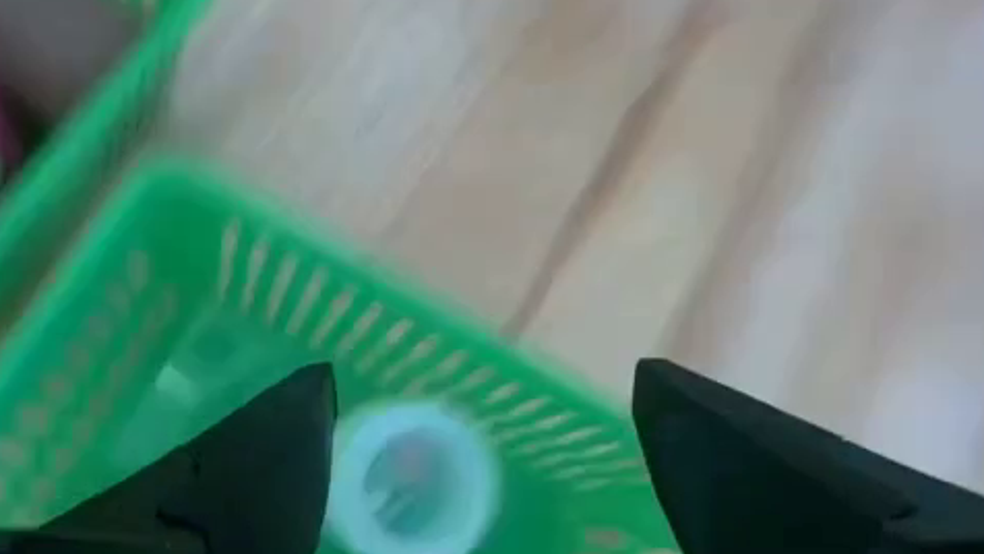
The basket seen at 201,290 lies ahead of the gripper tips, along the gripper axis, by 6.6 centimeters.
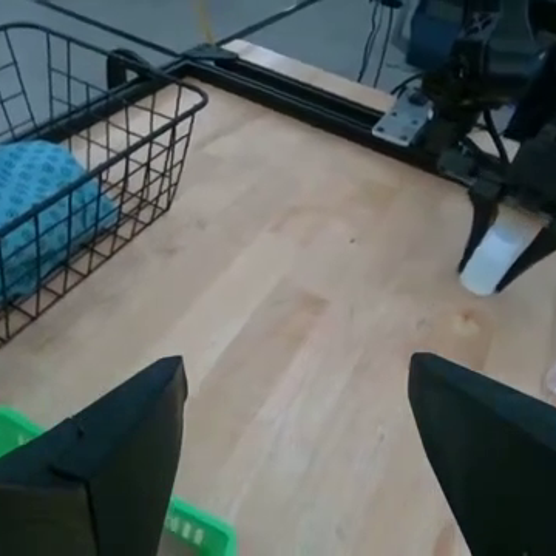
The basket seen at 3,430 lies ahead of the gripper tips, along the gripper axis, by 12.9 centimeters.
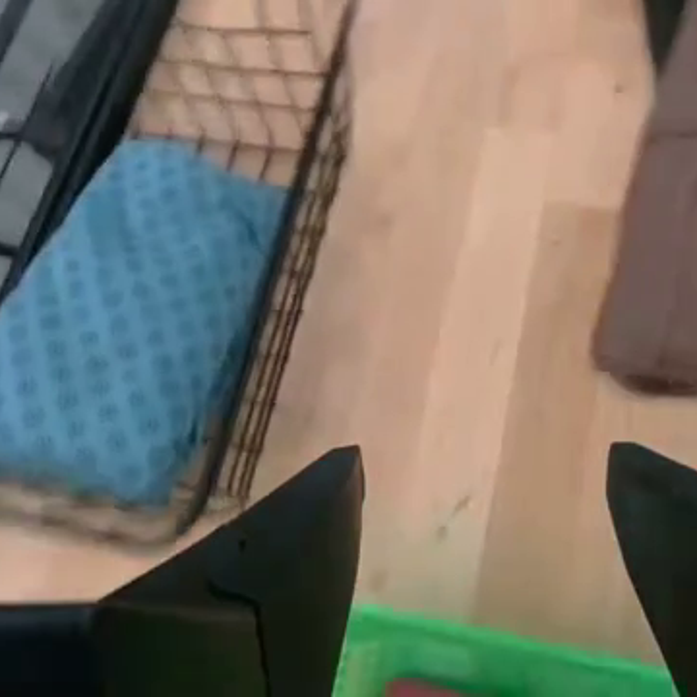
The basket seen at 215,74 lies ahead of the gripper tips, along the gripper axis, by 40.0 centimeters.
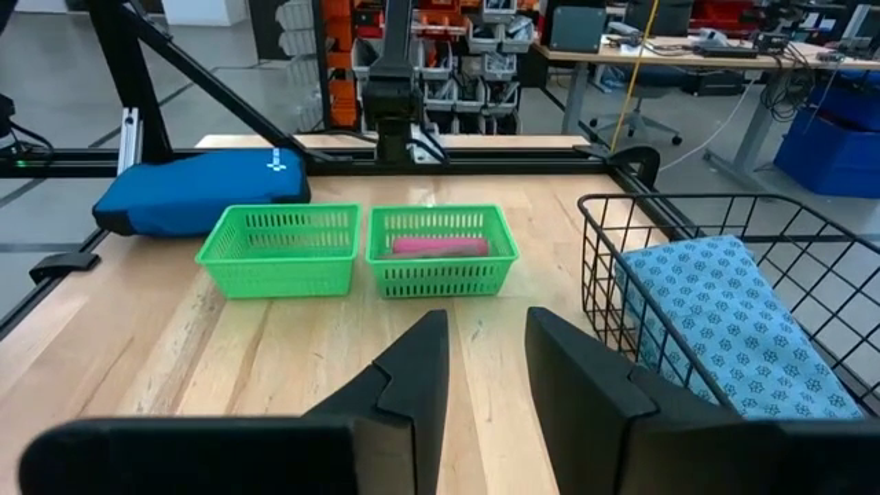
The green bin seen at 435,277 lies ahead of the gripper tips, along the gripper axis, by 31.4 centimeters.
